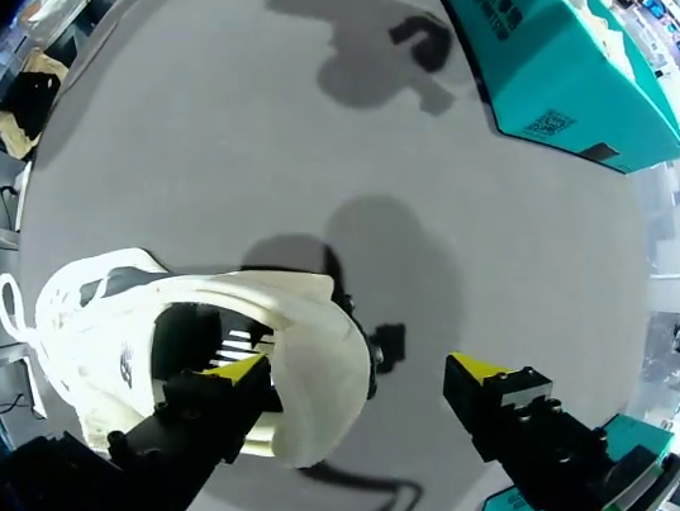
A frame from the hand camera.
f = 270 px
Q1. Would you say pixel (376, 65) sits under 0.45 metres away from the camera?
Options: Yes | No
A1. Yes

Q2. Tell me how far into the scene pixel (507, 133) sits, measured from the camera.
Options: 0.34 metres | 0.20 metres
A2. 0.20 metres

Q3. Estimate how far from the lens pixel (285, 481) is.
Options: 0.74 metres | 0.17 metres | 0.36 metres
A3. 0.17 metres

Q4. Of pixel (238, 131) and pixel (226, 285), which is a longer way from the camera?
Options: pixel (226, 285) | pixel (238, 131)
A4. pixel (238, 131)

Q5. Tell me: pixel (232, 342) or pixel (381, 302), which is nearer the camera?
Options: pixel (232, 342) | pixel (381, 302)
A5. pixel (232, 342)

